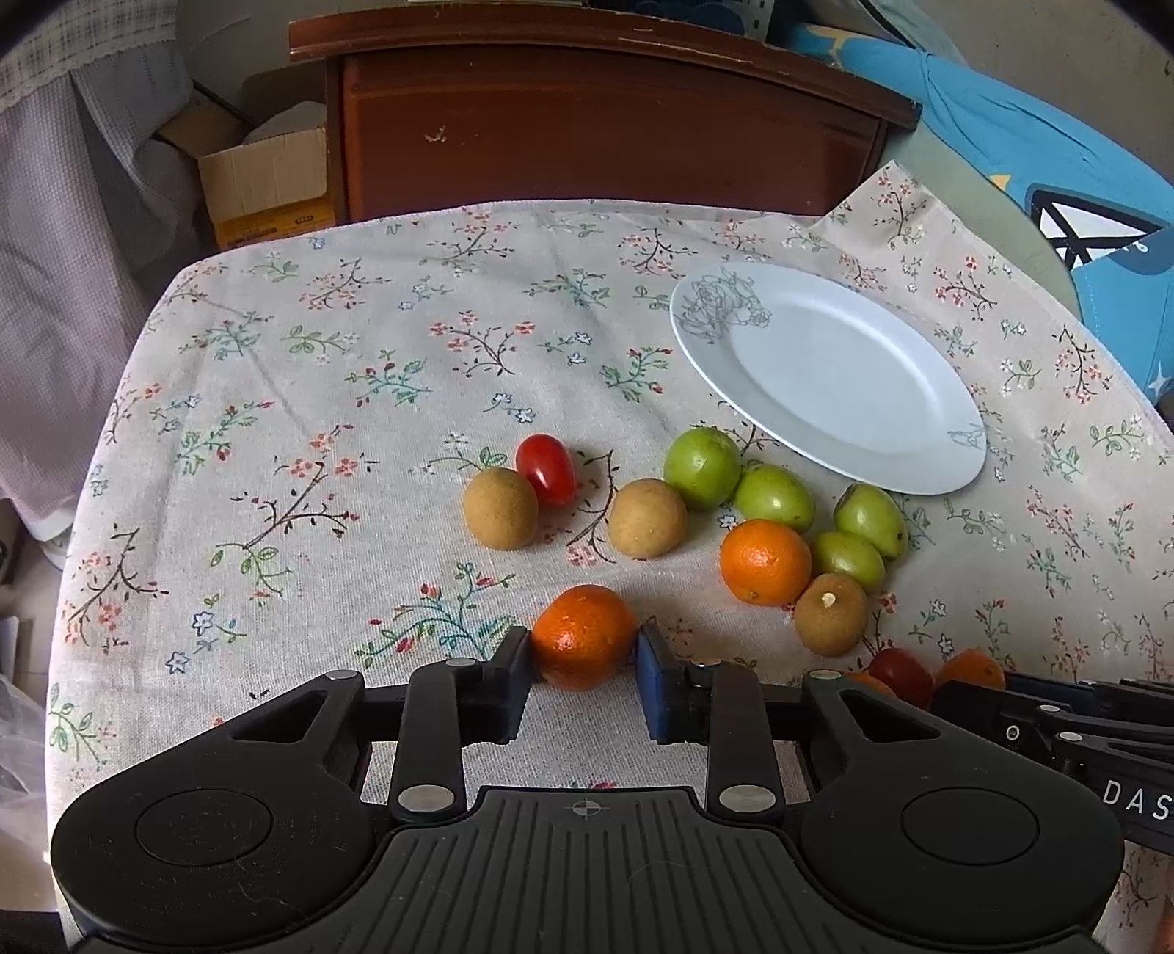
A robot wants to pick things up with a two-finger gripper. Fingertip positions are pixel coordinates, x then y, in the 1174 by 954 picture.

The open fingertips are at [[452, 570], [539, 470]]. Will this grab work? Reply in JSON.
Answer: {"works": false, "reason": "blocked"}

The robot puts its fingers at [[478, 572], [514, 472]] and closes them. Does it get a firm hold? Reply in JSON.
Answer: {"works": false, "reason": "blocked"}

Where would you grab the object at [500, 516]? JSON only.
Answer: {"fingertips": [[434, 520], [566, 520]]}

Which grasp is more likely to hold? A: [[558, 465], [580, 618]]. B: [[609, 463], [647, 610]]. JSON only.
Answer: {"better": "B", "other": "misses"}

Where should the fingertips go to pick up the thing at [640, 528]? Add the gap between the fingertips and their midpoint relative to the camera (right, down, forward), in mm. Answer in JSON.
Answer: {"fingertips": [[632, 470], [654, 597]], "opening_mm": 56, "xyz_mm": [20, 8, 199]}

